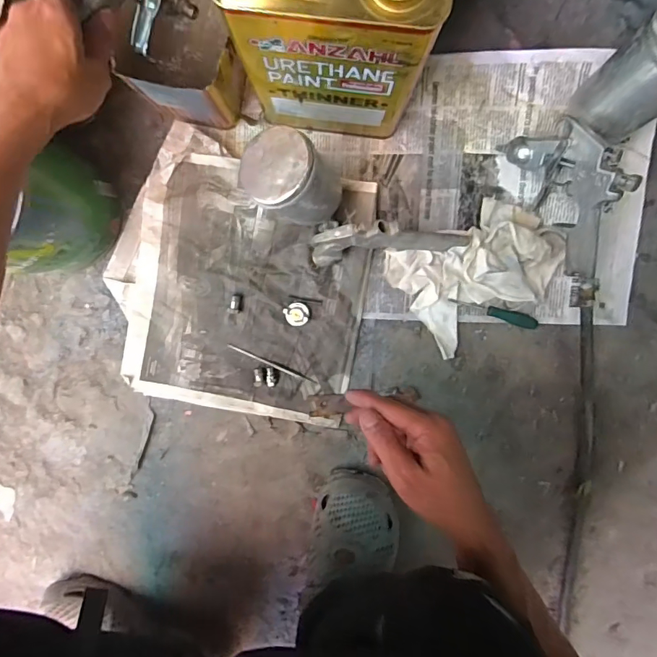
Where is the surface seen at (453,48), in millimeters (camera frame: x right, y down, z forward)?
(149, -339, 541)

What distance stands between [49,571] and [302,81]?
29.26 inches

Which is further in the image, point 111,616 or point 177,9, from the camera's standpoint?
point 111,616

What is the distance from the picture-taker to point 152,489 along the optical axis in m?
0.624

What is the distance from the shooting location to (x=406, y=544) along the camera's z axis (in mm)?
627

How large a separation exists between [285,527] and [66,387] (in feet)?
1.208

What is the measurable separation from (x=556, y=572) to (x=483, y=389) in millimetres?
279

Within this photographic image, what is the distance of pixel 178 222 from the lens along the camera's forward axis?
1.833 feet

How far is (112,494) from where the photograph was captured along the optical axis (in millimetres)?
626

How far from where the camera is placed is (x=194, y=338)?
0.595 metres

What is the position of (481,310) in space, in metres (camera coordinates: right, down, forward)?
(0.193, -0.024, 0.586)

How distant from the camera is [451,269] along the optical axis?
0.562 metres

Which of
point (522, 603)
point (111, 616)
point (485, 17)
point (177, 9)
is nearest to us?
point (522, 603)

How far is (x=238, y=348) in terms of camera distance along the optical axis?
0.598 meters

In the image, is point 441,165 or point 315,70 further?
point 441,165

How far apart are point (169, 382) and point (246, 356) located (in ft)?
0.362

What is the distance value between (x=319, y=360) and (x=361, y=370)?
0.190ft

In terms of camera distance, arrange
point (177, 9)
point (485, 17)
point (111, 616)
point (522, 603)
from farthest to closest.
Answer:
1. point (111, 616)
2. point (485, 17)
3. point (177, 9)
4. point (522, 603)

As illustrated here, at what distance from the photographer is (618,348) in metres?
0.609

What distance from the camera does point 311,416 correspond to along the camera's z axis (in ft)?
1.991

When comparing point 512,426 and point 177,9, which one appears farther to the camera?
point 512,426

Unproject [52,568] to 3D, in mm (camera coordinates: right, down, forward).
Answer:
(-409, 353, 640)

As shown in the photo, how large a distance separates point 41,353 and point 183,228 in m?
0.276
